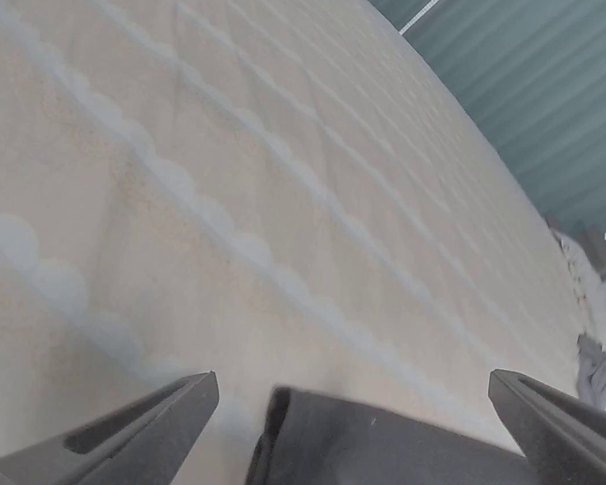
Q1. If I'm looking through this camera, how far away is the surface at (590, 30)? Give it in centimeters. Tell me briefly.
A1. Measured from the camera, the surface at (590, 30) is 76.7 centimeters away.

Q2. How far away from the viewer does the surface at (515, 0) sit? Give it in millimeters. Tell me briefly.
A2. In camera coordinates, the surface at (515, 0) has a depth of 867 millimeters.

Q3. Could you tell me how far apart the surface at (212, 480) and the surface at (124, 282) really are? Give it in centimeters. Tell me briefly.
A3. The estimated distance from the surface at (124, 282) to the surface at (212, 480) is 8.9 centimeters.

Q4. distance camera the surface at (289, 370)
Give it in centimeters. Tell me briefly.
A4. The surface at (289, 370) lies at roughly 14.8 centimeters from the camera.

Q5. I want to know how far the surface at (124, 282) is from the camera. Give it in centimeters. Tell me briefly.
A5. Looking through the camera, the surface at (124, 282) is about 12.0 centimeters away.

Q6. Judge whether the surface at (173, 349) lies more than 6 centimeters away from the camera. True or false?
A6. True

